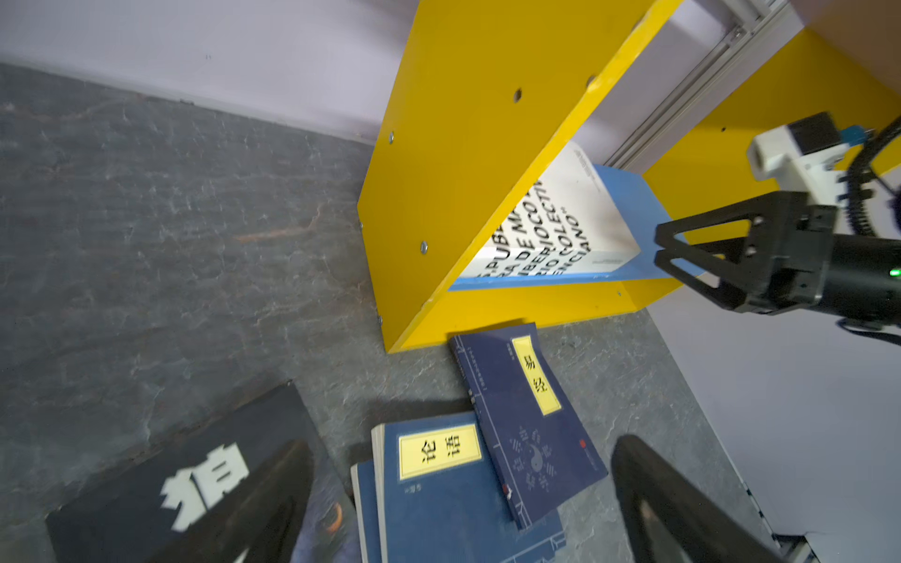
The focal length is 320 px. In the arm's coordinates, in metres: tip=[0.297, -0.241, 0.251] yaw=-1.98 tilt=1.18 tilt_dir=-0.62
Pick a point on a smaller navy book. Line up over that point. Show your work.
Smaller navy book: pixel (545, 458)
Spot straight below the gripper: (327, 512)
Offset right in the picture ≈ 0.214 m
Offset up in the picture ≈ 0.048 m
Picture right, in the arm's axes = (cos(yaw), sin(yaw)) = (cos(-1.98), sin(-1.98)) = (-0.398, -0.917)
Picture up, in the arm's axes = (-sin(yaw), cos(yaw)) = (0.917, -0.398)
Move = offset right × picture right + offset up × picture up = 0.214 × (-0.398, -0.917) + 0.048 × (0.917, -0.398) = (-0.041, -0.215) m
New position = tip + move = (0.297, -0.241) + (-0.041, -0.215) = (0.256, -0.456) m
Distance to move = √((-0.041)² + (-0.215)²) = 0.219 m
Lined up before moving (within 0.02 m)? 0.219 ≥ 0.02, so no
